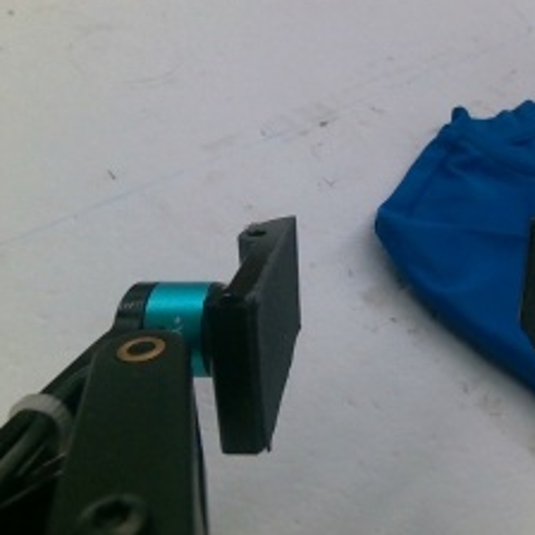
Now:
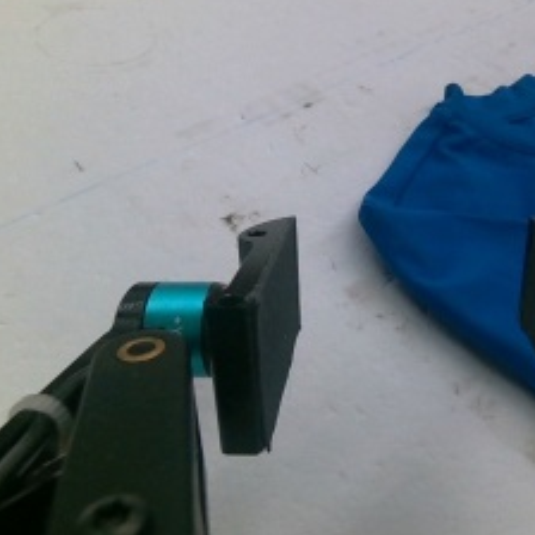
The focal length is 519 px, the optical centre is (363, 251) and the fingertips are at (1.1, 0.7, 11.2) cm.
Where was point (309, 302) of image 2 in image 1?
[323, 304]
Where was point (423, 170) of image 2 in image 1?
[432, 186]
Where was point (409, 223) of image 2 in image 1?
[420, 234]
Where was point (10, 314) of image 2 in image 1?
[53, 309]
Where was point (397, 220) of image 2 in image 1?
[409, 232]
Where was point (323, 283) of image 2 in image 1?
[340, 288]
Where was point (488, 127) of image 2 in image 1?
[492, 148]
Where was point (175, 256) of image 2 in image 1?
[203, 260]
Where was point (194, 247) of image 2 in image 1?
[220, 252]
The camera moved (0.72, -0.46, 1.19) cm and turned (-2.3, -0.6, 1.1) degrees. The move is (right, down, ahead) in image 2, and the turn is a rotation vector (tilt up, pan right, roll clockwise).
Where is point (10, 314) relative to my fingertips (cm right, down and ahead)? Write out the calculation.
In image 1: (53, 309)
Lens distortion: small
Without the rotation = (53, 309) rotated by (2.3, 0.6, -1.1) degrees = (62, 294)
Shift in x = 62 - 10 = 52 px
Pixels from centre = 62 - 363 = -301 px
Depth = (focal length * move right - pixels from centre * move ahead) / shift = (519 * 0.72 - (-301) * 1.19) / 52 = (373.68 - (-358.19)) / 52 = 731.87 / 52 = 14.1 cm
Right of the camera = (x - centre x) * depth / focal length = (10 - 363) * 14.1 / 519 = -9.6 cm
Down from the camera = (y - centre y) * depth / focal length = (314 - 251) * 14.1 / 519 = 1.7 cm
Offset = (right, down, depth) - fingertips = (-9.6, 1.7, 14.1) - (1.1, 0.7, 11.2) = (-10.7, 1.0, 2.9) cm
Would the fingertips close on that exact spot? no
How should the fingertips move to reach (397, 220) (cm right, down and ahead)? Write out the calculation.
In image 1: (409, 232)
Lens distortion: small
Without the rotation = (409, 232) rotated by (2.3, 0.6, -1.1) degrees = (414, 210)
Shift in x = 414 - 397 = 17 px
Pixels from centre = 414 - 363 = 51 px
Depth = (focal length * move right - pixels from centre * move ahead) / shift = (519 * 0.72 - 51 * 1.19) / 17 = (373.68 - 60.69) / 17 = 312.99 / 17 = 18.4 cm
Right of the camera = (x - centre x) * depth / focal length = (397 - 363) * 18.4 / 519 = 1.2 cm
Down from the camera = (y - centre y) * depth / focal length = (220 - 251) * 18.4 / 519 = -1.1 cm
Offset = (right, down, depth) - fingertips = (1.2, -1.1, 18.4) - (1.1, 0.7, 11.2) = (0.1, -1.8, 7.2) cm
Would the fingertips close on that exact spot? no
